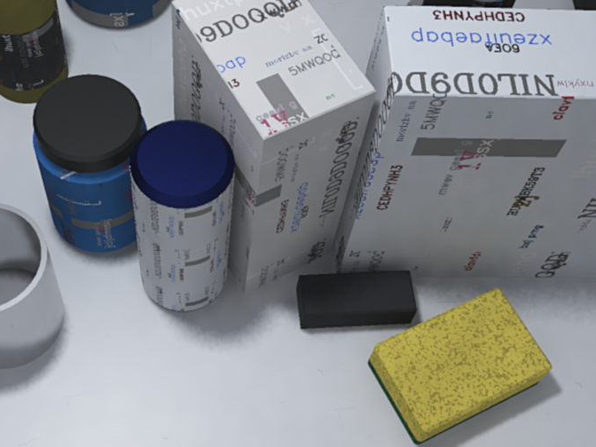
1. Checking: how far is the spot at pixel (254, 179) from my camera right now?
18.3 inches
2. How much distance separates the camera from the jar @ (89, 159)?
19.2 inches
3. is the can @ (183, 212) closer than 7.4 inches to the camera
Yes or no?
no
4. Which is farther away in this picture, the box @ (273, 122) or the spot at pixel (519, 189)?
the spot at pixel (519, 189)
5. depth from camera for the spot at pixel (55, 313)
20.8 inches
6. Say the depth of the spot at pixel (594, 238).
21.9 inches
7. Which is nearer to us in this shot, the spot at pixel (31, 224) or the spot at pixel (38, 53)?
the spot at pixel (31, 224)
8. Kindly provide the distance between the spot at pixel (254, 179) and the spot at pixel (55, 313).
6.1 inches
